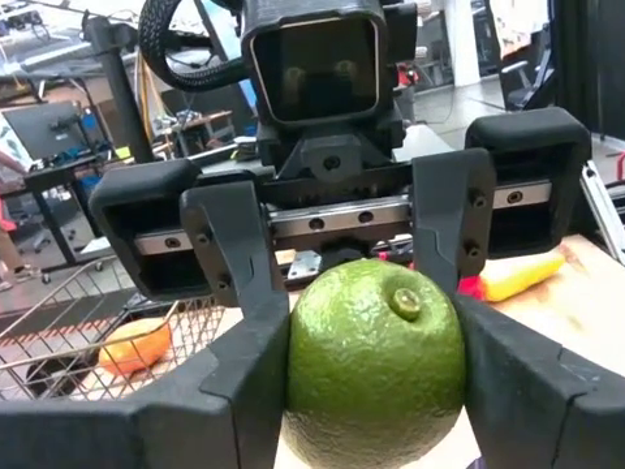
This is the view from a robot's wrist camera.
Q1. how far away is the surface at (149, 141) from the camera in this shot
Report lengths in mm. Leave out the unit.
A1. 1054

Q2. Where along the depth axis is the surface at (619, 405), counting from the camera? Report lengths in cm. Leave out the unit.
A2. 5.2

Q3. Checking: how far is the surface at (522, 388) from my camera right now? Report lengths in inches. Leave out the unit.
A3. 2.7

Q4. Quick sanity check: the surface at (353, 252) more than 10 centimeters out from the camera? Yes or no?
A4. Yes

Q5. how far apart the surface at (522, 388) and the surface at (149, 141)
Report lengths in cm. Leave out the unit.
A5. 110.7

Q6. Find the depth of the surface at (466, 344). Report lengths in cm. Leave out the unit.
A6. 9.0

